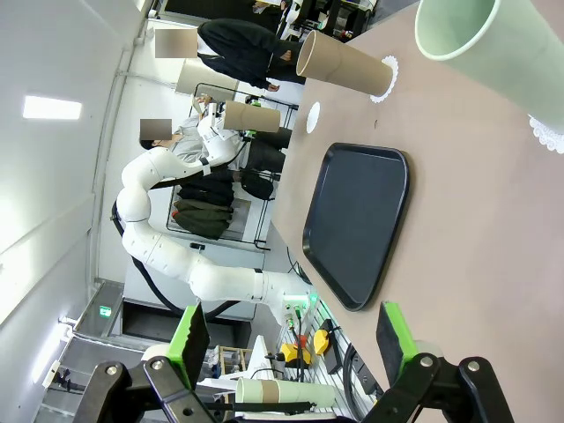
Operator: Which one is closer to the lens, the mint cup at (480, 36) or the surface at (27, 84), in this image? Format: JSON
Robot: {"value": "mint cup at (480, 36)"}
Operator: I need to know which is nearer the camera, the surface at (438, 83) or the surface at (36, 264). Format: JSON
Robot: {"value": "surface at (438, 83)"}
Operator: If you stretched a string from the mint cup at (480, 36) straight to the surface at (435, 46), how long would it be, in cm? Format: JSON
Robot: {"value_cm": 6.1}
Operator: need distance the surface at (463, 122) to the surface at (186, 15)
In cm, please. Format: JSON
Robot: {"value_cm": 435.1}
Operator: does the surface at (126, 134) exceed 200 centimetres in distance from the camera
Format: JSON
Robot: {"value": true}
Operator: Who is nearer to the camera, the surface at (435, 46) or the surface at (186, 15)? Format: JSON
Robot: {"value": "surface at (435, 46)"}
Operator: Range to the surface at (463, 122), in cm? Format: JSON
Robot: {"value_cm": 33.7}
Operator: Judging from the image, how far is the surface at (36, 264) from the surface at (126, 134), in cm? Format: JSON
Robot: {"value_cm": 210.7}
